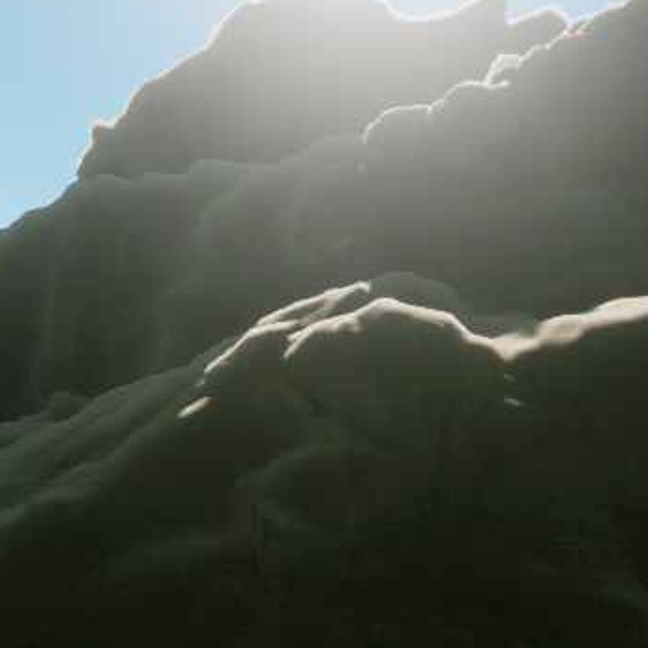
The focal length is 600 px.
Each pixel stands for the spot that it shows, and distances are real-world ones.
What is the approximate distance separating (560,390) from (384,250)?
9.71 m

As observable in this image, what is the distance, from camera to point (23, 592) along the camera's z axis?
26.5ft

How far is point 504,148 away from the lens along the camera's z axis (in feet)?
64.2

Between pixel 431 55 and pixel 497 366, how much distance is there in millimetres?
46961

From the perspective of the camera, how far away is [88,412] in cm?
1464

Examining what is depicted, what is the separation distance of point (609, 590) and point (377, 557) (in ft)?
9.02

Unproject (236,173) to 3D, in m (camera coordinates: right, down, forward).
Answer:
(-4.63, -7.63, 31.96)

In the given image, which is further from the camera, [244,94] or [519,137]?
[244,94]

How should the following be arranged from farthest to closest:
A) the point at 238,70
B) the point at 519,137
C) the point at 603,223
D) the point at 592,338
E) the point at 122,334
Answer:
the point at 238,70 → the point at 122,334 → the point at 519,137 → the point at 603,223 → the point at 592,338

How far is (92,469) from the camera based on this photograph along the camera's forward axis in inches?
424

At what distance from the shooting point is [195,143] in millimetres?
46010

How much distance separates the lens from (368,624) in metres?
8.15

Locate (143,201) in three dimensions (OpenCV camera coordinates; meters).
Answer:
(-8.75, -5.76, 29.10)

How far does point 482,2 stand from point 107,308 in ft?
132

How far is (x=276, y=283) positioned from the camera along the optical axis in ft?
73.9

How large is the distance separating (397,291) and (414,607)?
6960 millimetres

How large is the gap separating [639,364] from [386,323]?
3.58 metres

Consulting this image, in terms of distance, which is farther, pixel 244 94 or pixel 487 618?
pixel 244 94

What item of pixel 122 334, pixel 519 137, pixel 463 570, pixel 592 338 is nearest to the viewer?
pixel 463 570

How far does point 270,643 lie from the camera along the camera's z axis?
860 cm

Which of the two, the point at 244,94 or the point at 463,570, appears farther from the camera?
the point at 244,94

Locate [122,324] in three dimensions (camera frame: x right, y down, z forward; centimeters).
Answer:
(-931, 11, 2712)

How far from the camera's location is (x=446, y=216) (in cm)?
1751
